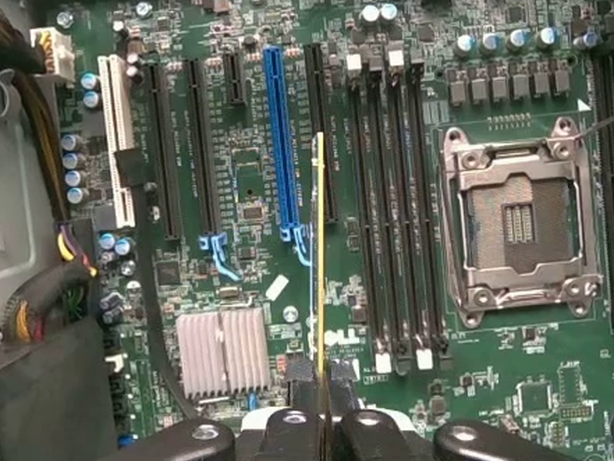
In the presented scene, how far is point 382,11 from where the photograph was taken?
0.884ft

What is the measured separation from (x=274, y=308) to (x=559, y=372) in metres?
0.152

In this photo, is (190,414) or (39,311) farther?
(190,414)

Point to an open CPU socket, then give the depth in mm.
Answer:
[517,220], 282 mm

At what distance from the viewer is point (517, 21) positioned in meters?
0.275

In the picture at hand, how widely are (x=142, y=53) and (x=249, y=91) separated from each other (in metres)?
0.059

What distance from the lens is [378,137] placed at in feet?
0.914

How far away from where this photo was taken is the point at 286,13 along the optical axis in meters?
0.275

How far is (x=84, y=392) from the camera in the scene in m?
0.239

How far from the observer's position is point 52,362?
0.704ft

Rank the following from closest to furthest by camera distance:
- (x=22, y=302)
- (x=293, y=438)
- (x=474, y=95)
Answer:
(x=293, y=438) → (x=22, y=302) → (x=474, y=95)

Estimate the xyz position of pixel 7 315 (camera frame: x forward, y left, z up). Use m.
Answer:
(0.218, 0.122, -0.035)

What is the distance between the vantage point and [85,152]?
0.912ft

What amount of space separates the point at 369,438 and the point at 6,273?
7.53 inches

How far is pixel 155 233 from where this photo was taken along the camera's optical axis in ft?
0.930

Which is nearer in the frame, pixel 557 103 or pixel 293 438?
pixel 293 438

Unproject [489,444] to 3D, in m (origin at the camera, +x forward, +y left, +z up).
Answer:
(0.101, -0.033, -0.038)

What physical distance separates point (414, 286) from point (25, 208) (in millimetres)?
195

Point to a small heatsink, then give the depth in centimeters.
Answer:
(219, 351), 28.2 centimeters

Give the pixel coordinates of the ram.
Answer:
(323, 270)
